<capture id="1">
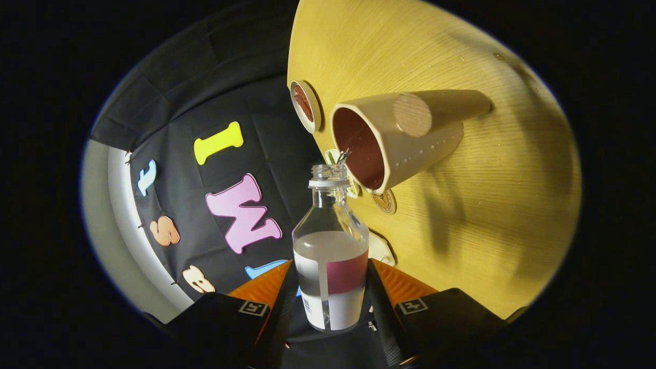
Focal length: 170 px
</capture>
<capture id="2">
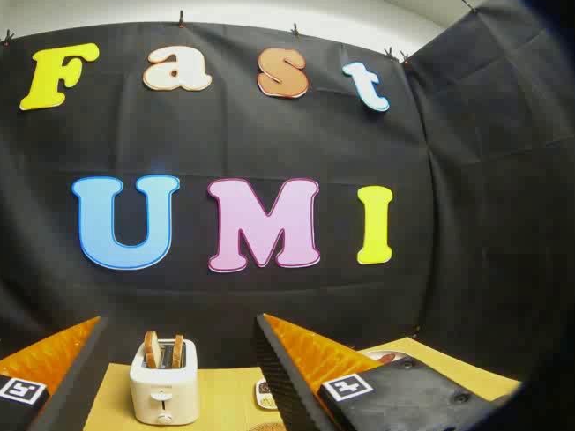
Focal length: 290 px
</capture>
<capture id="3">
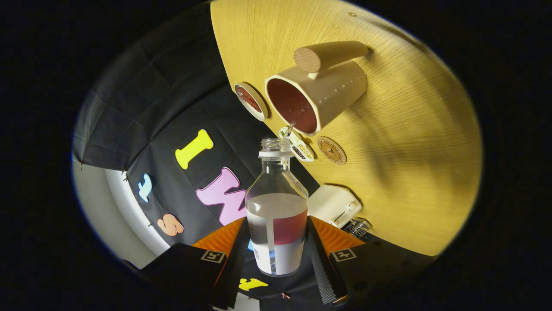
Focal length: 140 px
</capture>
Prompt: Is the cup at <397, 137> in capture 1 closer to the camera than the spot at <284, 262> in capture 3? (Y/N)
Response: Y

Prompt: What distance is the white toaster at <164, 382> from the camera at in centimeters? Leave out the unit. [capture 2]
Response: 36.3

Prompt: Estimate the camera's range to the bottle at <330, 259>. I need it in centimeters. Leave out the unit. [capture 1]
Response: 10.1

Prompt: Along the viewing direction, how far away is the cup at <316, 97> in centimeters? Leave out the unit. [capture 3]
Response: 8.8

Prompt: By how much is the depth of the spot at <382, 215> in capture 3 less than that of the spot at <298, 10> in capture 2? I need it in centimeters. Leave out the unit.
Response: 80.9

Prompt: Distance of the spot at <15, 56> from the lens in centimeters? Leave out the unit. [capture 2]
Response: 54.3

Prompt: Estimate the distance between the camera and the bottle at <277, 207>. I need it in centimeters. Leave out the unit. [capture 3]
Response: 10.6

